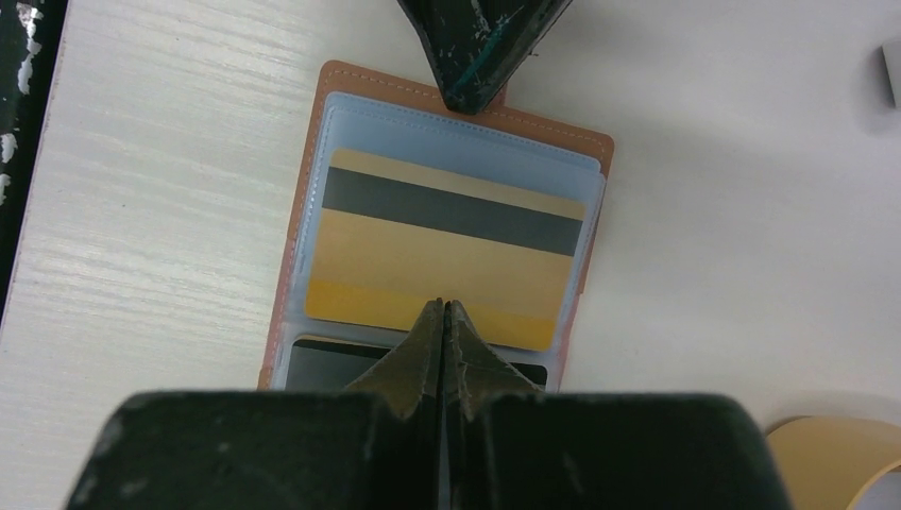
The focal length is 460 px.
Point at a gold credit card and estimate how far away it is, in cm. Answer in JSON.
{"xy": [432, 233], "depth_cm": 14.4}
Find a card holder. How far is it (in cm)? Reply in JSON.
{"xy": [421, 138], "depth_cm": 14.1}
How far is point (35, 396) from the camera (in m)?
0.135
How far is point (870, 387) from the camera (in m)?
0.205
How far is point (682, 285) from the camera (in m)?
0.180
